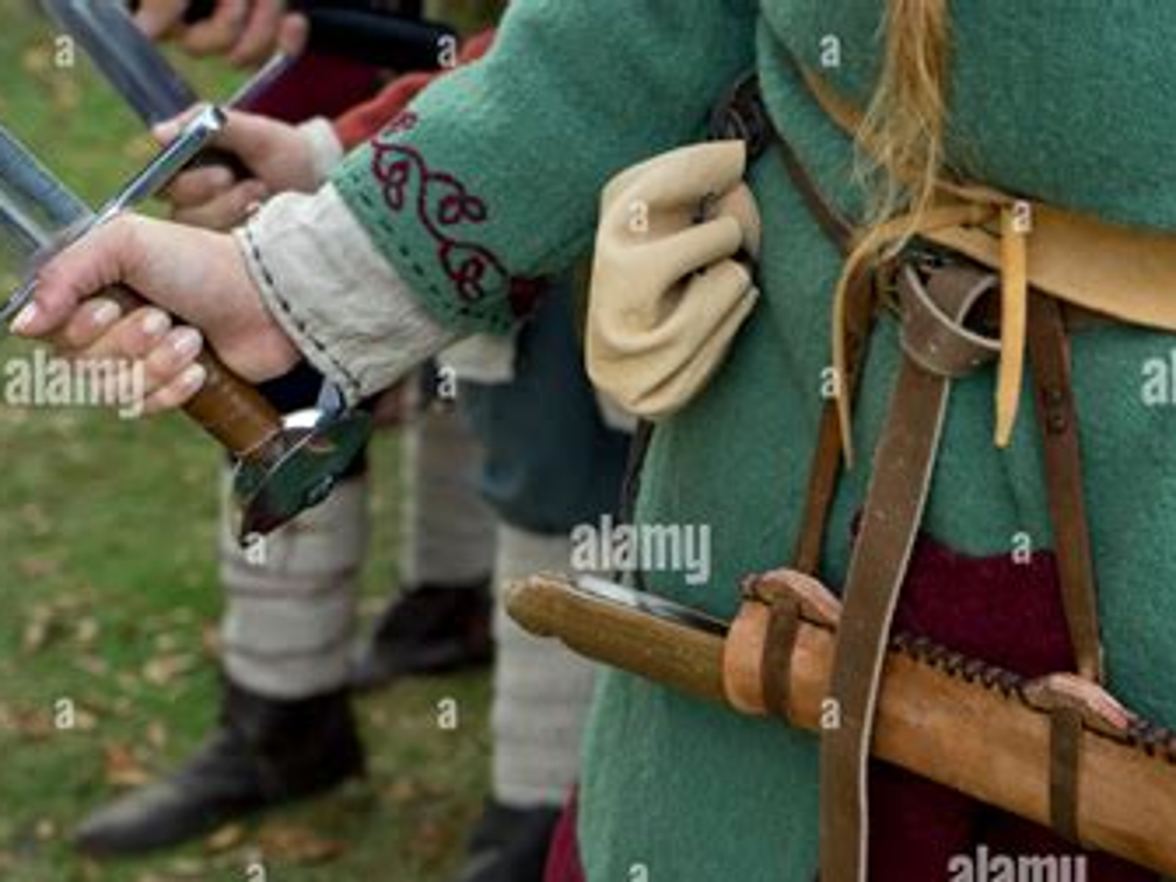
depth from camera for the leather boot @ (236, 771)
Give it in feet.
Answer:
11.0 feet
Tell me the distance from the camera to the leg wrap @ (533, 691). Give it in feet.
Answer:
9.9 feet
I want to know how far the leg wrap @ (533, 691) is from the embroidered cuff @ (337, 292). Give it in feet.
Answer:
3.7 feet
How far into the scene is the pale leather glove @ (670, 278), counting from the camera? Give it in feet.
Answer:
6.0 feet
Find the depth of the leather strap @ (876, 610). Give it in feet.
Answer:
5.9 feet
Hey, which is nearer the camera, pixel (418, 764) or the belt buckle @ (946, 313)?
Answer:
the belt buckle @ (946, 313)
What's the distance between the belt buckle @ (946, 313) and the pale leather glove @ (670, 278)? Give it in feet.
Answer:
0.5 feet
